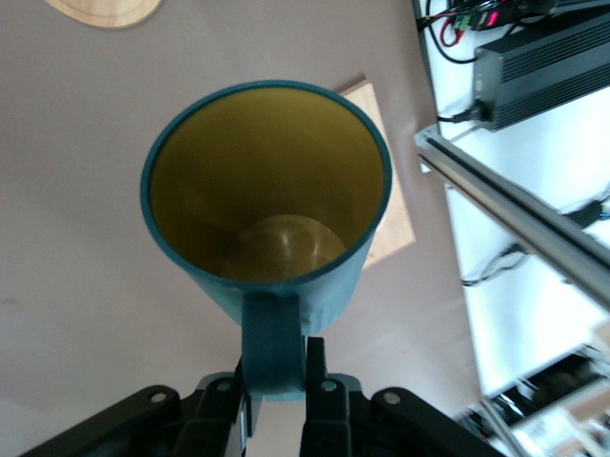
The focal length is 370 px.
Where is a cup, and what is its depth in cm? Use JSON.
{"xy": [267, 181], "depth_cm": 17.9}
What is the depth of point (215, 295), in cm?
11.7
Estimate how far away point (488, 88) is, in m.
0.541
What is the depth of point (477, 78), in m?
0.554
